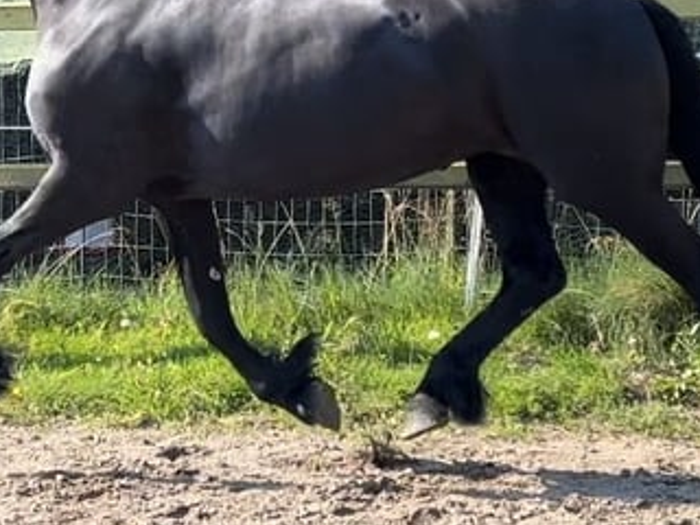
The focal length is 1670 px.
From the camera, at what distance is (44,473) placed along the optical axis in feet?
16.3

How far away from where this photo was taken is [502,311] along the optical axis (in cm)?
530

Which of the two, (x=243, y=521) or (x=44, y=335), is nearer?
(x=243, y=521)

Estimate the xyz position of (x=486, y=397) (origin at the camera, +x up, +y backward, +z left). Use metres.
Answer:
(-0.42, -5.36, -0.43)

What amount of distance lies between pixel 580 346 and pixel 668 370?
41 cm

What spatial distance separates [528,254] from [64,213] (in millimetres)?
1464

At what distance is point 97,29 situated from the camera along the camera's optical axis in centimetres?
521

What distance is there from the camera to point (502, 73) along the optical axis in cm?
479

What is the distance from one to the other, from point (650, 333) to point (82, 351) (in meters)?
2.16

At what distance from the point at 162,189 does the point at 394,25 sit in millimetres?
969

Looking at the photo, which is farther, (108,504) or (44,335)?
(44,335)

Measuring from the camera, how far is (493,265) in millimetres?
7186

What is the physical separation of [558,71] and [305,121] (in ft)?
2.52

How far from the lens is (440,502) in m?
4.66

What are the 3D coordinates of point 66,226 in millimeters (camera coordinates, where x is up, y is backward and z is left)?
(112, -5198, 882)

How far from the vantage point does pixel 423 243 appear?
7.48m

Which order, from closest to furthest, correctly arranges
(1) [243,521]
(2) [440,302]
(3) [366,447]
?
1. (1) [243,521]
2. (3) [366,447]
3. (2) [440,302]

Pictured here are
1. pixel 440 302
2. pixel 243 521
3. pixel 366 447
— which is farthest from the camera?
pixel 440 302

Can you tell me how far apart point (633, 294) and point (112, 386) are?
1941 millimetres

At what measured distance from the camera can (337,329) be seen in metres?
6.55

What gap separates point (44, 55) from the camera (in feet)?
17.3

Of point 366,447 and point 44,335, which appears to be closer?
point 366,447

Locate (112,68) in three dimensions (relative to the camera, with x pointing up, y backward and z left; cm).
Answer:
(60, -513, 73)
